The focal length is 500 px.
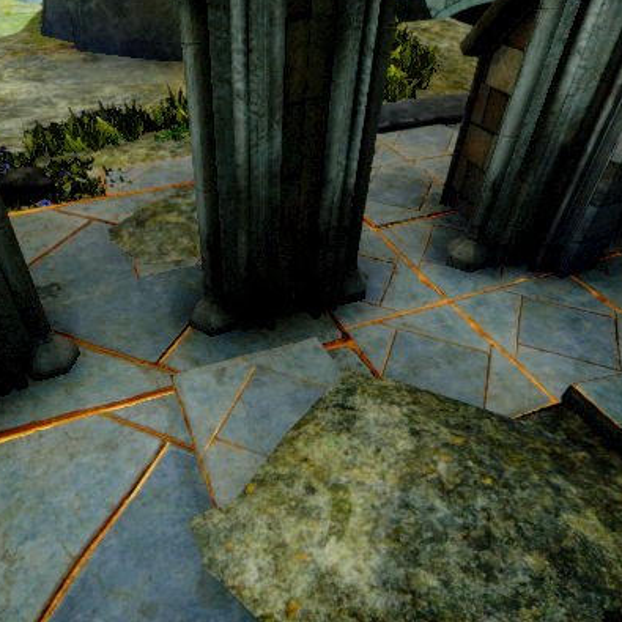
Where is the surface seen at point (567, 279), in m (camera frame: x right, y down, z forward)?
(2.04, -0.24, 4.34)

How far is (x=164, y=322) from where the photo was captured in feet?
11.7

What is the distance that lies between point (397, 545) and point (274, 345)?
158cm

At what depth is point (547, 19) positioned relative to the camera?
10.8 ft

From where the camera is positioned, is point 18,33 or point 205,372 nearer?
point 205,372

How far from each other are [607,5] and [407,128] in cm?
348

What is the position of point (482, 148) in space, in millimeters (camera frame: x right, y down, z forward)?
(1445, -1387, 4604)

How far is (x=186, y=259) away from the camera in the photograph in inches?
164

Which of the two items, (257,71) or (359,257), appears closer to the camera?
(257,71)

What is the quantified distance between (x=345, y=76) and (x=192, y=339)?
6.19 feet

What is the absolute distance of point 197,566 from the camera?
2288 millimetres

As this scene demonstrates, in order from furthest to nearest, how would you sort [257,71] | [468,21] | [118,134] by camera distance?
1. [468,21]
2. [118,134]
3. [257,71]

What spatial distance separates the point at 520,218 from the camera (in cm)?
415

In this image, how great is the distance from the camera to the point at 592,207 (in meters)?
3.96

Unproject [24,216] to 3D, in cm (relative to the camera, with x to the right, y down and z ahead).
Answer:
(-273, -89, 454)

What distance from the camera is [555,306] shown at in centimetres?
406

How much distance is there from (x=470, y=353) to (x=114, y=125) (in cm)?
540

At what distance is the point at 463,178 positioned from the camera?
4.89m

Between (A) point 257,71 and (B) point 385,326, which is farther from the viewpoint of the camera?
(B) point 385,326

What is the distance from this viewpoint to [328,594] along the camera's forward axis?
2.16 meters

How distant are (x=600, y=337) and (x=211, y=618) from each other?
3201mm

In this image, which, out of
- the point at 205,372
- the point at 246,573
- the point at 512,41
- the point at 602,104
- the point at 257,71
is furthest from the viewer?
the point at 512,41

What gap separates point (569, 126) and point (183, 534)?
11.7 feet
